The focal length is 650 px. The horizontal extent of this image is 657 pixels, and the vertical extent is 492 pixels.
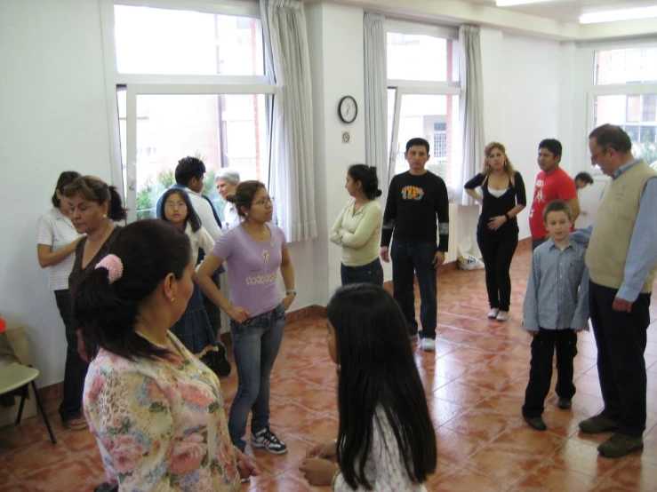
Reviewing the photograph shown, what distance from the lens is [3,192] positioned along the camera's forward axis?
3812mm

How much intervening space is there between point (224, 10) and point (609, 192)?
3211mm

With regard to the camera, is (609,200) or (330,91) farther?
(330,91)

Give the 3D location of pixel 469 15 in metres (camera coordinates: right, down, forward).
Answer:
(1.49, -2.43, 6.81)

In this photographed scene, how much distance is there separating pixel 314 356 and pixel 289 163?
1571mm

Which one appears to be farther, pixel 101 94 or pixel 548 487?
pixel 101 94

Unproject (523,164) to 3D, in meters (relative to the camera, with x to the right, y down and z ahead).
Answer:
(2.54, -1.06, 8.45)

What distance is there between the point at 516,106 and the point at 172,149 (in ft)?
16.9

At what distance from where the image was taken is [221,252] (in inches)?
117

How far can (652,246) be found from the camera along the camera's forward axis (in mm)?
2881

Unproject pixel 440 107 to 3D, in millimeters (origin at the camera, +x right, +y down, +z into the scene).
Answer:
(1243, -1544, 7184)

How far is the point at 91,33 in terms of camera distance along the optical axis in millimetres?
4137

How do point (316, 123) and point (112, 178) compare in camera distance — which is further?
point (316, 123)

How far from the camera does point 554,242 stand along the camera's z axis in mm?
3383

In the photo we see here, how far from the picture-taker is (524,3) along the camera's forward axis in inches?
263

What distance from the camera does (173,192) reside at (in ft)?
13.1

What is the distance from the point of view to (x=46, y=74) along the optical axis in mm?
3945

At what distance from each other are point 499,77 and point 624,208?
4.98 meters

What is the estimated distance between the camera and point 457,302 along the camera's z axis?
20.3ft

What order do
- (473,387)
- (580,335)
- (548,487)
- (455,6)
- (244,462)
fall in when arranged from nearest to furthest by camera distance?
(244,462) → (548,487) → (473,387) → (580,335) → (455,6)

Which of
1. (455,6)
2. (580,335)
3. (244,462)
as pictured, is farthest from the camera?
(455,6)

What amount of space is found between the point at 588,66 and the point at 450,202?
3.49 meters

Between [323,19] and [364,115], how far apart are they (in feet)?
3.12
